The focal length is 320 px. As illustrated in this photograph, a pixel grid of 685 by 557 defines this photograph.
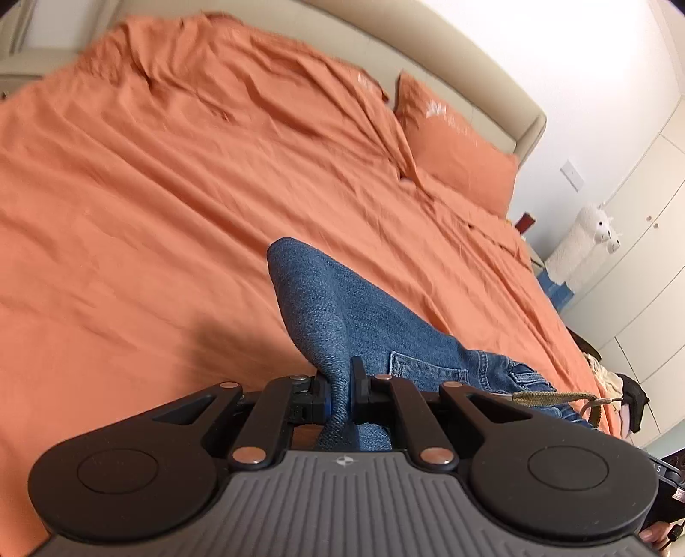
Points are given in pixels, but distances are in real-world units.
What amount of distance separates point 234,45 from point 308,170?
0.412 meters

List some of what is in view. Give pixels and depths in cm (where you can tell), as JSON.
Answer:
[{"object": "beige headboard", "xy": [428, 72], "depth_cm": 99.4}, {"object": "white plush toy", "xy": [590, 239], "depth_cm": 147.1}, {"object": "orange pillow", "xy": [453, 142], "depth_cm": 99.2}, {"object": "back pocket", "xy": [423, 364]}, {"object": "orange bedsheet", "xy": [171, 193], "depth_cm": 34.5}]

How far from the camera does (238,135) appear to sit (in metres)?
0.536

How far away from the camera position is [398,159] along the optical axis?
841 millimetres

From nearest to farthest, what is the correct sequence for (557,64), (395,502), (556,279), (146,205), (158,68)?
(395,502), (146,205), (158,68), (557,64), (556,279)

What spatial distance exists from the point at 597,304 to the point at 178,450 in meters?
2.593

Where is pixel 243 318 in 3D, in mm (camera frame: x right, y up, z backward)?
(-102, -31, -308)

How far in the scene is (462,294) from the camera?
60.0 centimetres

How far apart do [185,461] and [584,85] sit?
2.034 meters

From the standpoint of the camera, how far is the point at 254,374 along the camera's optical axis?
0.272 metres

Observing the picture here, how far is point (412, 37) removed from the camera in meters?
0.878

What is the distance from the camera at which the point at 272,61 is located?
637 millimetres

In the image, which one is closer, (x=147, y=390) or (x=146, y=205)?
(x=147, y=390)

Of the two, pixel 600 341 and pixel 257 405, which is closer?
pixel 257 405

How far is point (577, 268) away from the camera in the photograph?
5.407 feet

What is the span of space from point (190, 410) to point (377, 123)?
0.865 meters

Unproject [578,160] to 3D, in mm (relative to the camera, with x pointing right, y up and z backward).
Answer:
(1472, 797, -1521)

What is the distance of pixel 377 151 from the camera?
803 mm
